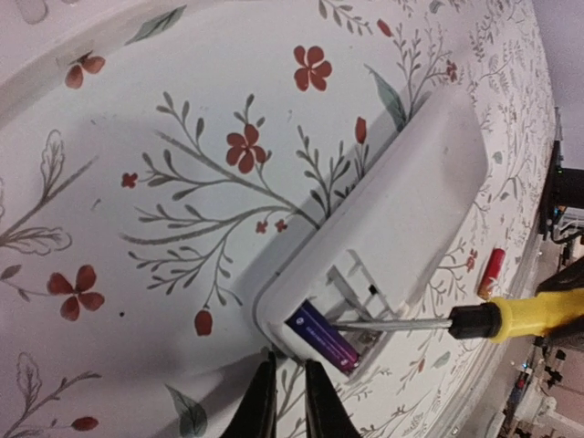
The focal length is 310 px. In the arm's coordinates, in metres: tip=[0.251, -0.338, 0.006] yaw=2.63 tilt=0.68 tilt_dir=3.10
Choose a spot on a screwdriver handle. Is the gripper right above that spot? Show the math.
Screwdriver handle: at (538, 315)
Spot straight below the gripper: (279, 363)
Offset right in the picture ≈ 0.080 m
Offset up in the picture ≈ 0.012 m
Picture right, in the arm's axes = (cos(yaw), sin(yaw)) = (cos(2.63), sin(2.63)) = (-0.872, 0.490)
Picture up, in the arm's axes = (-sin(yaw), cos(yaw)) = (-0.490, -0.872)
Move = offset right × picture right + offset up × picture up = 0.080 × (-0.872, 0.490) + 0.012 × (-0.490, -0.872) = (-0.076, 0.029) m
Target = tip + move = (0.251, -0.338) + (-0.076, 0.029) = (0.175, -0.309) m
Length of the move = √((-0.076)² + 0.029²) = 0.081 m
Lined up (within 0.02 m)? 0.081 ≥ 0.02, so no
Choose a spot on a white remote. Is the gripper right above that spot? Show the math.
White remote: at (411, 210)
Spot straight below the gripper: (279, 363)
Offset right in the picture ≈ 0.043 m
Offset up in the picture ≈ 0.052 m
Picture right, in the arm's axes = (cos(yaw), sin(yaw)) = (cos(2.63), sin(2.63)) = (-0.872, 0.490)
Picture up, in the arm's axes = (-sin(yaw), cos(yaw)) = (-0.490, -0.872)
Move = offset right × picture right + offset up × picture up = 0.043 × (-0.872, 0.490) + 0.052 × (-0.490, -0.872) = (-0.063, -0.024) m
Target = tip + move = (0.251, -0.338) + (-0.063, -0.024) = (0.188, -0.362) m
Length of the move = √((-0.063)² + (-0.024)²) = 0.067 m
Lined up (within 0.02 m)? 0.067 ≥ 0.02, so no
